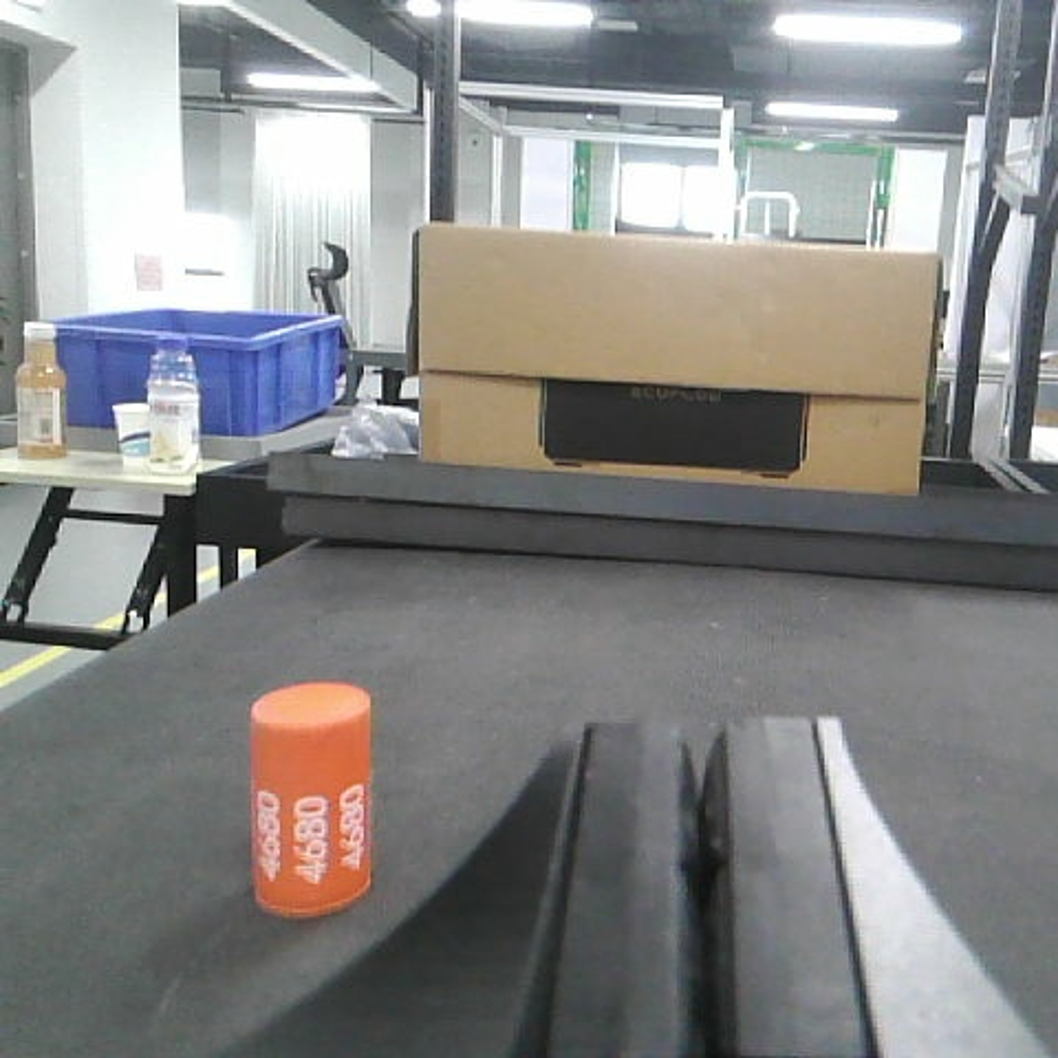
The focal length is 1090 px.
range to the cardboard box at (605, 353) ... 94.1 centimetres
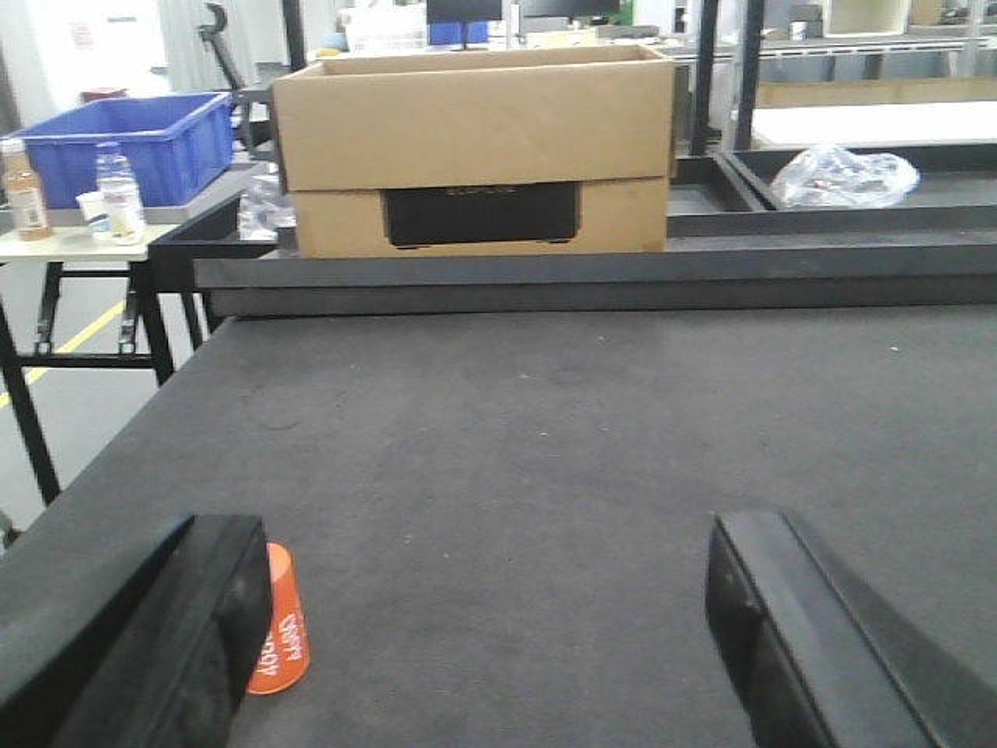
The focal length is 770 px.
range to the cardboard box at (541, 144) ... 88.5 centimetres
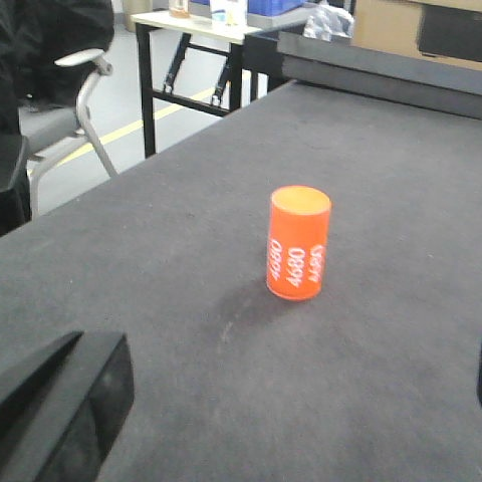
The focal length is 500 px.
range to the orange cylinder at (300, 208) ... 34.5 centimetres
